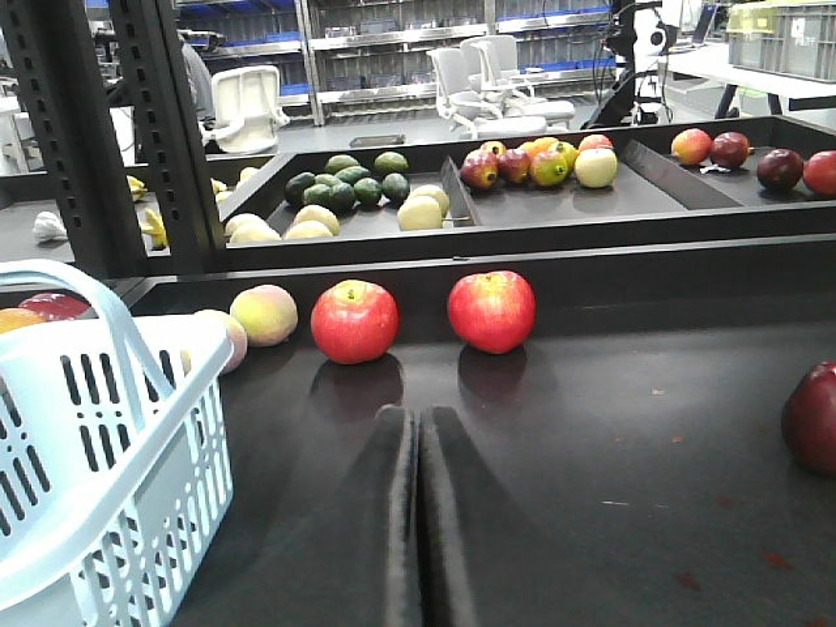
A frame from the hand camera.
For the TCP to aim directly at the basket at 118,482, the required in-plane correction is 14.7 centimeters left and 13.5 centimeters down.
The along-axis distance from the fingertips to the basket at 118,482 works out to 17.1 centimeters.
